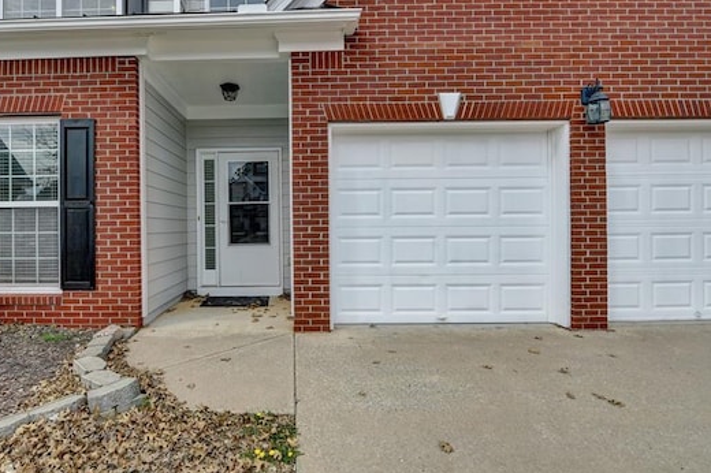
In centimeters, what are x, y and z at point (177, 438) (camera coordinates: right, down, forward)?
(-102, 115, 243)

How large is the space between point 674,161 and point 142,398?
5649mm

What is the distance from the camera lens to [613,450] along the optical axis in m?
2.46

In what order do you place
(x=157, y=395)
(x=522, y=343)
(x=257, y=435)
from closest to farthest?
(x=257, y=435)
(x=157, y=395)
(x=522, y=343)

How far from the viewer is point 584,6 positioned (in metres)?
4.62

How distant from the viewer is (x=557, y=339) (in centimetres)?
434

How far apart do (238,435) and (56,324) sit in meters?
3.15

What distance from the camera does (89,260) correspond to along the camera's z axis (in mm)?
4401

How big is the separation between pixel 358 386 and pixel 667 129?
4366 millimetres

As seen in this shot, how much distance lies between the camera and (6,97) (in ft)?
14.2

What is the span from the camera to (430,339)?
428 centimetres

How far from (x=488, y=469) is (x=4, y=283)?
508cm

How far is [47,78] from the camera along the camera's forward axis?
4.34 meters

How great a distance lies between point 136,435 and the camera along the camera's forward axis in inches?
96.8

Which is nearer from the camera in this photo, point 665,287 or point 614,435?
point 614,435

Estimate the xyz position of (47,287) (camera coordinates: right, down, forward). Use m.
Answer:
(-3.37, 0.56, 4.51)

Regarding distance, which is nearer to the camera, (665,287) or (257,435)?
(257,435)

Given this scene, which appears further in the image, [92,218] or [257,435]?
[92,218]

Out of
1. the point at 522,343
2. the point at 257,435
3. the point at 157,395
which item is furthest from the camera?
the point at 522,343

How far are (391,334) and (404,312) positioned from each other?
1.33 feet

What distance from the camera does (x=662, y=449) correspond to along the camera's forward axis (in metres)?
2.49

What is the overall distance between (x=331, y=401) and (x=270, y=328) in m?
1.88

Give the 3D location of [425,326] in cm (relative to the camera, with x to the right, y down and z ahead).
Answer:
(75, 97, 476)
